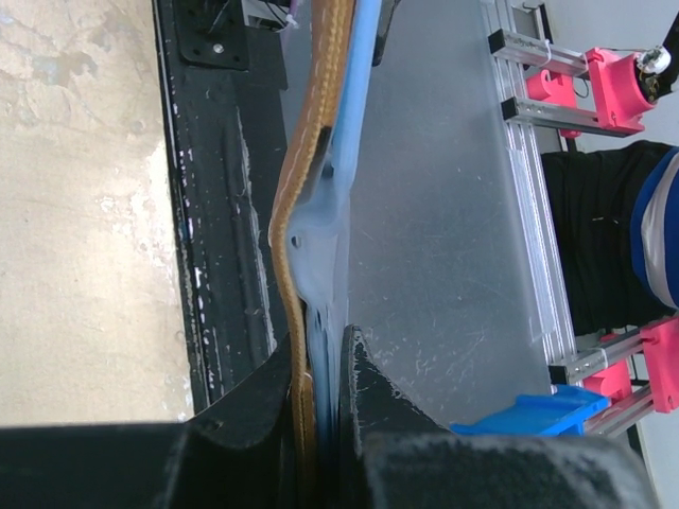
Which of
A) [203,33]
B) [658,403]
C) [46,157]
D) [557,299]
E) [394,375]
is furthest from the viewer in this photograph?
[658,403]

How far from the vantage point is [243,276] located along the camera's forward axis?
0.44 m

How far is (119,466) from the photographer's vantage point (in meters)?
0.03

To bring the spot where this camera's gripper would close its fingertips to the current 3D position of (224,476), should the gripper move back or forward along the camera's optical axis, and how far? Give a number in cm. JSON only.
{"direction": "back", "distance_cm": 10.3}

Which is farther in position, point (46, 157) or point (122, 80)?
point (122, 80)

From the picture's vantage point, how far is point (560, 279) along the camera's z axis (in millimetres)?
734

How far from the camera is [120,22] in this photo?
16.40 inches

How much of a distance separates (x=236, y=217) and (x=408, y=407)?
1.261 feet

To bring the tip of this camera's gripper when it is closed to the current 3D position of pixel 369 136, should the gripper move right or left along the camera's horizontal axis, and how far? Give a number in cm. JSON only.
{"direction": "right", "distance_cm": 4.0}

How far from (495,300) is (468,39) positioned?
0.40 metres

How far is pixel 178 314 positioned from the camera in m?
0.40

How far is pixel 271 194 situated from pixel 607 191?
2.725 feet

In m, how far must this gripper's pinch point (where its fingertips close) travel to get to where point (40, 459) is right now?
0.12

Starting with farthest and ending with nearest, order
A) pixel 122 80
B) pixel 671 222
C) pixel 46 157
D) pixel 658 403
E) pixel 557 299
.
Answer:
pixel 671 222, pixel 658 403, pixel 557 299, pixel 122 80, pixel 46 157

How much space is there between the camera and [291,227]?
0.294 ft

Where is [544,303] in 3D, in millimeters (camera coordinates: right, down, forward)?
(321, 77, 700)

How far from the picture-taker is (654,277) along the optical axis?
922mm

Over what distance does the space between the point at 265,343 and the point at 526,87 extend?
2.075 feet

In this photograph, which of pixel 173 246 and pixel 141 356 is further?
pixel 173 246

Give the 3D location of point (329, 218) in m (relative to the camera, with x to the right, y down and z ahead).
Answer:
(-0.002, -0.007, 0.095)

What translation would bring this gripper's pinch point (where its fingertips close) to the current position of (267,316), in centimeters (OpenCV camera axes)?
(-6.6, 3.5, 29.5)

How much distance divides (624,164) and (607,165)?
35mm

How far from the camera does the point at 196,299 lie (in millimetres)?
413

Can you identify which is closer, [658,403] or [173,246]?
[173,246]

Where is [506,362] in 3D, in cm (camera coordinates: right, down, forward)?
(23.4, 15.0, 62.6)

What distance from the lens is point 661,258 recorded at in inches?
35.36

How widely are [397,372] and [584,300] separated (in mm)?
676
